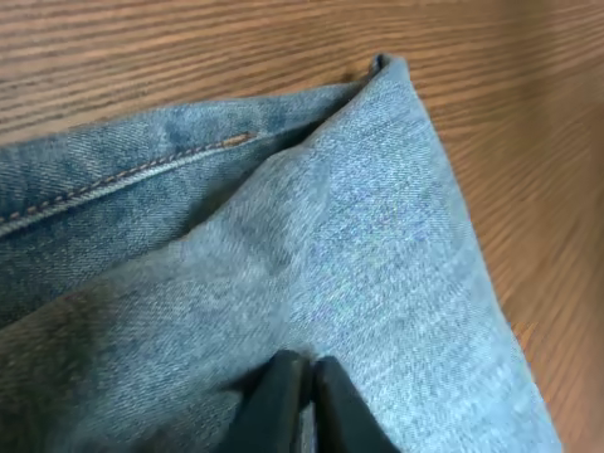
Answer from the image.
I need to know which of point (588, 108) and point (156, 28) is farther from the camera.
point (588, 108)
Point (37, 96) nearer to the lens than point (345, 271)?
yep
How long would a straight line from point (546, 174) to point (345, 271) be, in m?
approximately 0.173 m
Which is closest to the camera between point (400, 50) and point (50, 79)?
point (50, 79)
How far back from the lens is point (546, 174), in m?
approximately 0.233 m
